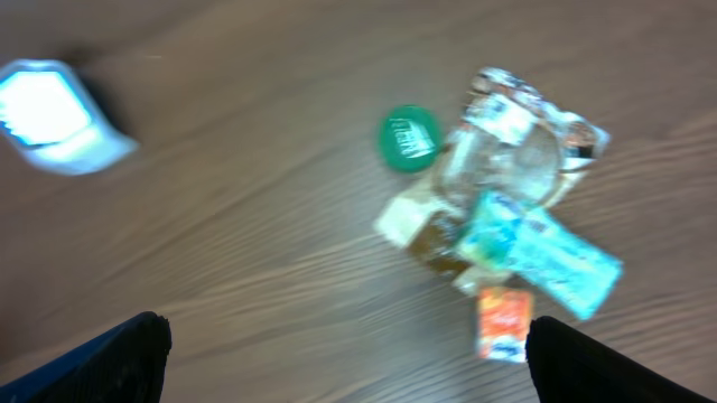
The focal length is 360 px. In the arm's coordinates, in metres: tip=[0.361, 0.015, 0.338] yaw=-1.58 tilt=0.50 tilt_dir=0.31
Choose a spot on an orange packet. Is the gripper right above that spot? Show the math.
Orange packet: at (504, 302)
Where the gripper would land: (404, 244)
Gap right in the picture ≈ 0.108 m
Gap up in the picture ≈ -0.059 m
Picture right, in the arm's axes = (cos(yaw), sin(yaw)) = (cos(-1.58), sin(-1.58)) = (-0.009, -1.000)
Picture up, in the arm's axes = (-sin(yaw), cos(yaw)) = (1.000, -0.009)
Move = gap right × picture right + gap up × picture up = 0.108 × (-0.009, -1.000) + (-0.059) × (1.000, -0.009) = (-0.060, -0.107) m
Target = tip + move = (0.361, 0.015) + (-0.060, -0.107) = (0.301, -0.092) m
Distance to move = √((-0.060)² + (-0.107)²) = 0.123 m
Lined up (within 0.02 m)? 0.123 ≥ 0.02, so no
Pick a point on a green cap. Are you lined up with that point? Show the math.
Green cap: at (409, 136)
Where the gripper would land: (404, 244)
Gap right in the picture ≈ 0.007 m
Gap up in the picture ≈ 0.109 m
Picture right, in the arm's axes = (cos(yaw), sin(yaw)) = (cos(-1.58), sin(-1.58)) = (-0.009, -1.000)
Picture up, in the arm's axes = (-sin(yaw), cos(yaw)) = (1.000, -0.009)
Move = gap right × picture right + gap up × picture up = 0.007 × (-0.009, -1.000) + 0.109 × (1.000, -0.009) = (0.109, -0.008) m
Target = tip + move = (0.361, 0.015) + (0.109, -0.008) = (0.470, 0.007) m
Distance to move = √(0.109² + (-0.008)²) = 0.109 m
Lined up (within 0.02 m)? 0.109 ≥ 0.02, so no
